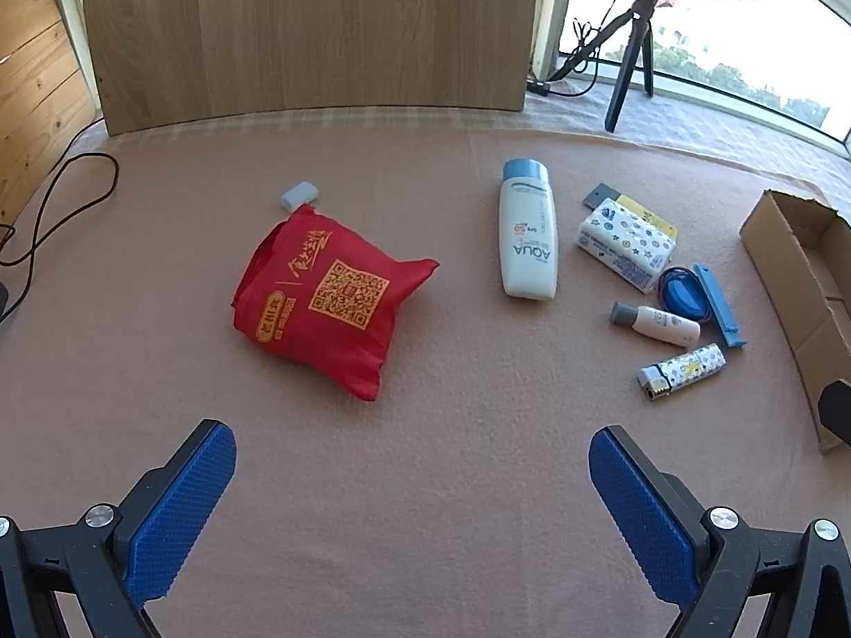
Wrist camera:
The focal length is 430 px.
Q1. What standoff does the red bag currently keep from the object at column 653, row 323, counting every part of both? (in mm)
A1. 129

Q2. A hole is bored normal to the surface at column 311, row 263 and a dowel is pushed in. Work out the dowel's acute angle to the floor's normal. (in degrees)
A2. 15

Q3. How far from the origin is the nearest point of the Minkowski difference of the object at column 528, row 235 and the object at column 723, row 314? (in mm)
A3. 122

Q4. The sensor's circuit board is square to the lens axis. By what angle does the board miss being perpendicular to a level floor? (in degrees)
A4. 56

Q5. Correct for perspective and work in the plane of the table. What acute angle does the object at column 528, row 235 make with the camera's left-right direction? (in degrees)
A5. 85

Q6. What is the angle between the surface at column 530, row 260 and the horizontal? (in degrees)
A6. 9

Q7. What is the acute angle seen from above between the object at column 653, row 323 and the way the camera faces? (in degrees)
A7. 73

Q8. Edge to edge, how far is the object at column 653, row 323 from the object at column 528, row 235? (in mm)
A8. 45

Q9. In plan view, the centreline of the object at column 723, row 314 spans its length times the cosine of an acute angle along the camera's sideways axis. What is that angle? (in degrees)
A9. 77

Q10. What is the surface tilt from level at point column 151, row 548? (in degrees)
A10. 89

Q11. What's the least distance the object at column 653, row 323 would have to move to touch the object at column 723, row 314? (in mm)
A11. 27

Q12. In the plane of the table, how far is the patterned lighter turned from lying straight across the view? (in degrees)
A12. 14

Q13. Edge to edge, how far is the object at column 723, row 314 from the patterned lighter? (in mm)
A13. 10

